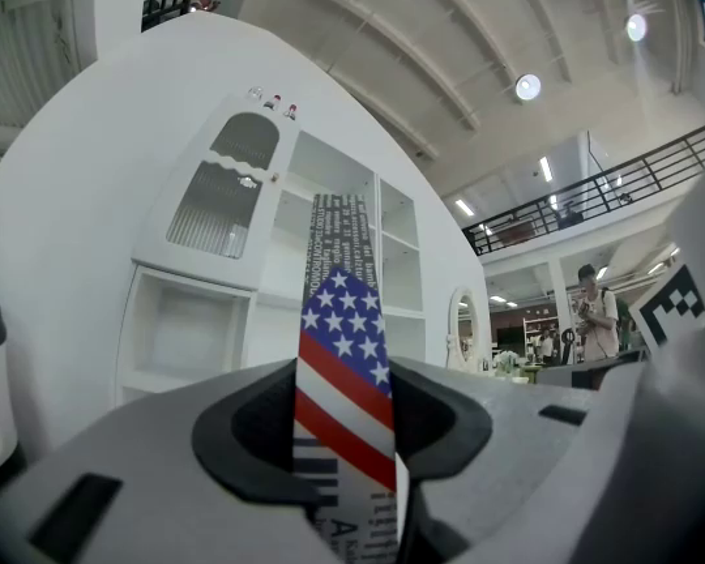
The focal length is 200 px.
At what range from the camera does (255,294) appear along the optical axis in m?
0.44

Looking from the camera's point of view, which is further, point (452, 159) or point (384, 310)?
point (452, 159)

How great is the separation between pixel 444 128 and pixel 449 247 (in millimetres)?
4812

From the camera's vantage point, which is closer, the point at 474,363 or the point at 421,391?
the point at 421,391

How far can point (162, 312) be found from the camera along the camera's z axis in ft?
1.45

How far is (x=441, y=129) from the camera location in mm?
4260

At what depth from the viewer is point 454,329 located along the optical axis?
1424 mm

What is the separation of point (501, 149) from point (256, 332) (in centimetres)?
624.9

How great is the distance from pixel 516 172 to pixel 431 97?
3.03 meters

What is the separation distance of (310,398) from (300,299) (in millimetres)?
437

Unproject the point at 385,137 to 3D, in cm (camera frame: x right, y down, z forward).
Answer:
(32.7, -134.0, 154.8)

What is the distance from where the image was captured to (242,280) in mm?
410

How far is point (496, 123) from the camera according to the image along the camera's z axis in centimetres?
365.8

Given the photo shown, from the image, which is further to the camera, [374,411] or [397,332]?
[397,332]

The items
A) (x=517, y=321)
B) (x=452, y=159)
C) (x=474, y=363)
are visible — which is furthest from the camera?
(x=517, y=321)

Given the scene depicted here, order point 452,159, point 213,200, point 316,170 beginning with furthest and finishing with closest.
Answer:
point 452,159 → point 316,170 → point 213,200

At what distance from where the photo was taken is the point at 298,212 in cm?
64.1

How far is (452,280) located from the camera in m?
1.67

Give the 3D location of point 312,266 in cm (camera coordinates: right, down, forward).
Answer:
(-2.5, -0.9, 11.9)

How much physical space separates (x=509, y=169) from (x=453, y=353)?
18.152 ft

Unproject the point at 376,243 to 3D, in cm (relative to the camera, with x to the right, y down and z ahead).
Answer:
(9.3, -14.6, 73.5)

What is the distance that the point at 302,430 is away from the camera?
0.08 metres
